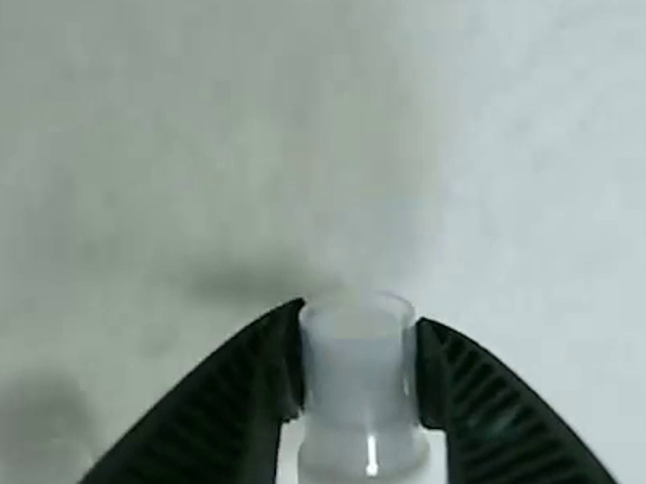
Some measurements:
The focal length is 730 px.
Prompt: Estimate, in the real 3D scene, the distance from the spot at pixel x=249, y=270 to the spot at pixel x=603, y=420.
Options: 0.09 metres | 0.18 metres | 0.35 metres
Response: 0.09 metres

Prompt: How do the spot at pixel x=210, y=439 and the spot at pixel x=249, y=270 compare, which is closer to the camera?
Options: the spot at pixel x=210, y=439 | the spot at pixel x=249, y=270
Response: the spot at pixel x=210, y=439

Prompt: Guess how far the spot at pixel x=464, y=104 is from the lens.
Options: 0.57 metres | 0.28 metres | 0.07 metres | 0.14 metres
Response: 0.14 metres

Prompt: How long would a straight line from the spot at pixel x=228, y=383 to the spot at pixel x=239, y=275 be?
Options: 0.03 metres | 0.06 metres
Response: 0.03 metres

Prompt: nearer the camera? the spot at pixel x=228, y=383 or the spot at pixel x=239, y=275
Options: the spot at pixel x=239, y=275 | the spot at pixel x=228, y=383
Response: the spot at pixel x=228, y=383

